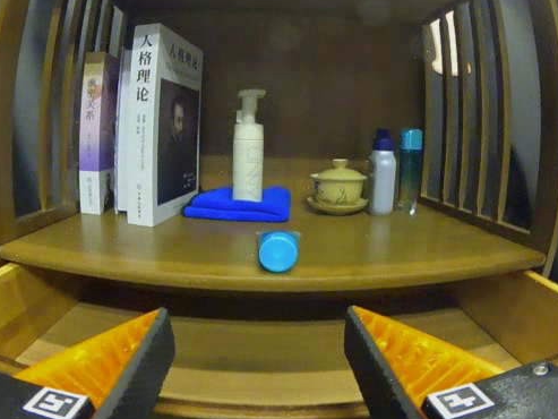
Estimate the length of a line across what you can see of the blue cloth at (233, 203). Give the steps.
Actual span ≈ 13.4 cm
Opposite edges: (190, 203), (290, 203)
Apparent span = 290 - 190 = 100 px
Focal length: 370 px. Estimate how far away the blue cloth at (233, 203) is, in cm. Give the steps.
Distance = focal length · actual span / apparent span = 370 · 13.4 / 100 = 49.6 cm
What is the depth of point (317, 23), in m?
0.630
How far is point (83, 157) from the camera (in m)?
0.448
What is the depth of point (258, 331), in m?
0.365
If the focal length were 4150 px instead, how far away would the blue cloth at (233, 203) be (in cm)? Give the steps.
Distance = focal length · actual span / apparent span = 4150 · 13.4 / 100 = 556.1 cm
